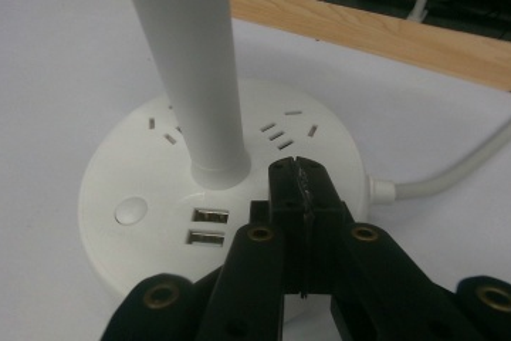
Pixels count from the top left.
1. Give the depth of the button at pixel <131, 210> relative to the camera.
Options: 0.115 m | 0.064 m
0.115 m
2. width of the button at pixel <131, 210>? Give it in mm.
12 mm.
